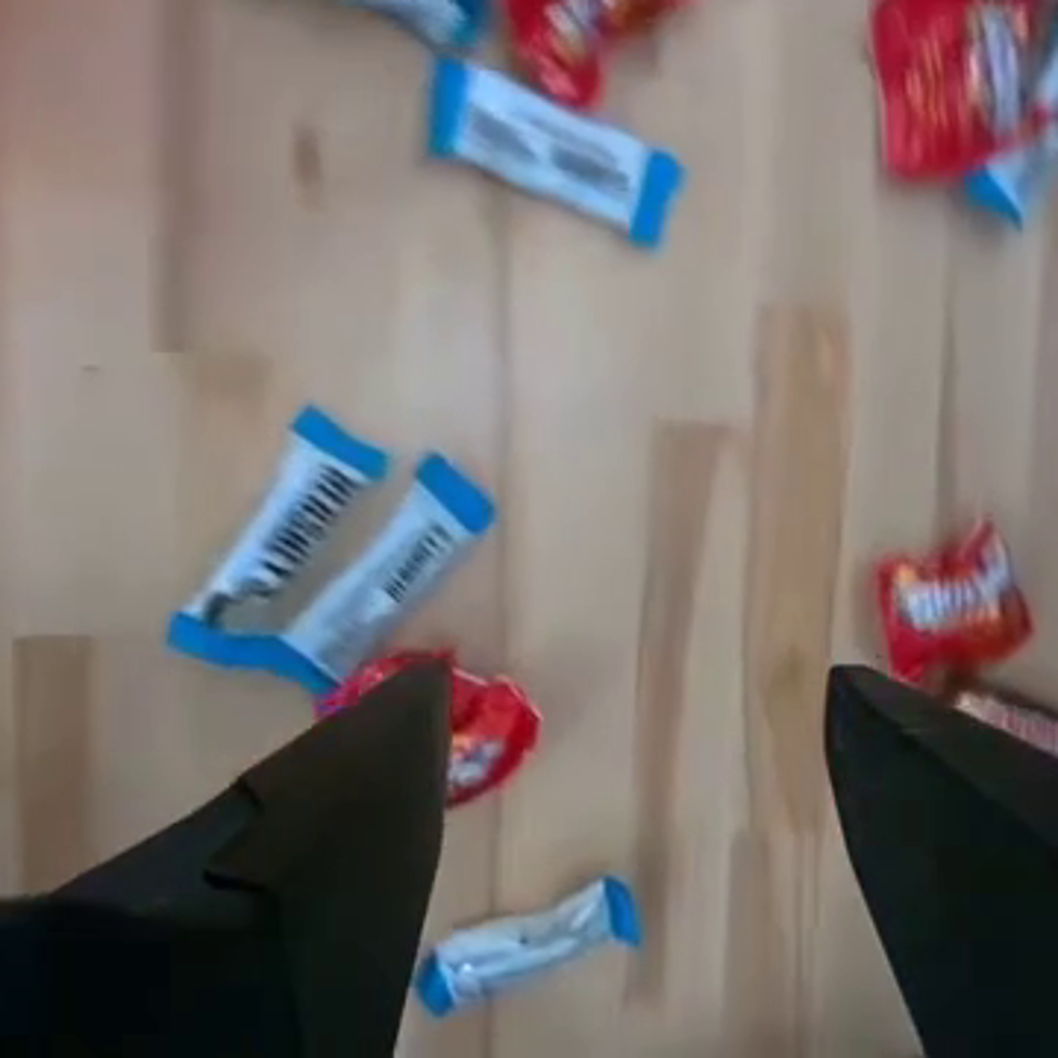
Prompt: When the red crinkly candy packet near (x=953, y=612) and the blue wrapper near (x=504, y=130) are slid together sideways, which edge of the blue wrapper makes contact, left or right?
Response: Right.

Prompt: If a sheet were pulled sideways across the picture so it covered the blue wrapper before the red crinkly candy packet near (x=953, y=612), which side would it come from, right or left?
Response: Left.

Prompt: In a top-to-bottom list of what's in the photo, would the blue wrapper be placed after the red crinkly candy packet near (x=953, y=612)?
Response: No.

